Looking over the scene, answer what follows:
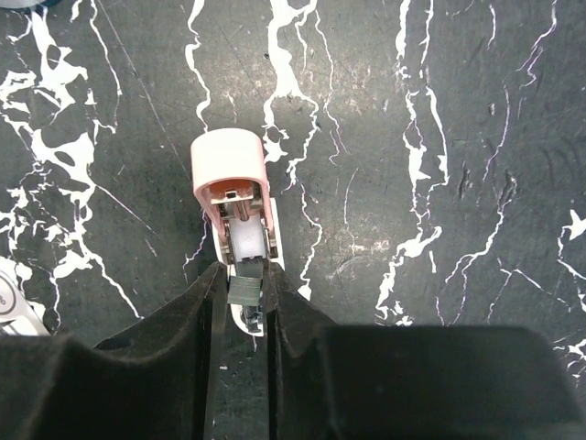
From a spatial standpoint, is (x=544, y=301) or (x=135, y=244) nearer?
(x=135, y=244)

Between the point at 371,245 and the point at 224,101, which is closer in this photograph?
the point at 224,101

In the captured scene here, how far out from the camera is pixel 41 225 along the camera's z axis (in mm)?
176

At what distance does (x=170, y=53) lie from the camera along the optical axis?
0.544 feet

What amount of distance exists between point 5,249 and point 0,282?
1.6cm

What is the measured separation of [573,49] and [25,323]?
10.88 inches

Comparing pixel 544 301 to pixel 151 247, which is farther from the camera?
pixel 544 301

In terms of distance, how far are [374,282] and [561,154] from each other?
0.104m

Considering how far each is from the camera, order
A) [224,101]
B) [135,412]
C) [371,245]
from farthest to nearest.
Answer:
[371,245] → [224,101] → [135,412]

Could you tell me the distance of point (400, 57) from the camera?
6.90 inches

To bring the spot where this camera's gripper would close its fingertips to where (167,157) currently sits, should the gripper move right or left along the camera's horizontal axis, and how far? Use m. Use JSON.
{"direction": "left", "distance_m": 0.038}

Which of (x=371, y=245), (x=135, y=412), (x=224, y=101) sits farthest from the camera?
(x=371, y=245)

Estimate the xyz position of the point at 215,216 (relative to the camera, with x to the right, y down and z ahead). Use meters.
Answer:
(-0.028, -0.001, 0.141)

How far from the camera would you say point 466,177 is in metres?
0.189

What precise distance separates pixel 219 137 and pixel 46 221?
0.370ft

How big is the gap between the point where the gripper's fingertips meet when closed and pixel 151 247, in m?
0.059

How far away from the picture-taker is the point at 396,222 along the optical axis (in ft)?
0.627

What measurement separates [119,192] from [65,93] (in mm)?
48

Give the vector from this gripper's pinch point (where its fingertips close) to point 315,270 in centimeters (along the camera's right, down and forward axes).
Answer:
(2.9, 0.5, 4.4)

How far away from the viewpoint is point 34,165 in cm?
17.0

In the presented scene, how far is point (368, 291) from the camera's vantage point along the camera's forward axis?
0.197m

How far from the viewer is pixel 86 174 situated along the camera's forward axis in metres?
0.173

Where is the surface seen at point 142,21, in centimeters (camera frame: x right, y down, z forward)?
(-6.3, -8.3, 16.2)

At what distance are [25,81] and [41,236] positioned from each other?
0.069m

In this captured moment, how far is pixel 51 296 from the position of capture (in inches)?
7.22

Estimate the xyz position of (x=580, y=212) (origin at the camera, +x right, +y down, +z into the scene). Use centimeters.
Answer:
(13.6, -0.4, 19.8)

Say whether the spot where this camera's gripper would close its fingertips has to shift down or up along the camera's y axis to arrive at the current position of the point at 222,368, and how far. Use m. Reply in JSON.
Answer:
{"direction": "down", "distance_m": 0.057}
